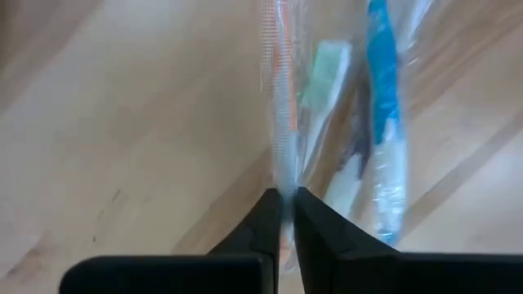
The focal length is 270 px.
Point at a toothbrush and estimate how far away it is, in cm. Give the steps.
Pixel: (389, 153)
Opposite edges: (372, 122), (401, 121)
Size in the image = sqrt((401 - 372)^2 + (122 - 121)^2) = 29 px
Physical size: about 1.3 cm
Distance from the camera = focal length * physical size / size in the image = 270 * 1.3 / 29 = 12.1 cm
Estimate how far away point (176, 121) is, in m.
0.115
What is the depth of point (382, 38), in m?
0.114
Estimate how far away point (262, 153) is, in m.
0.127
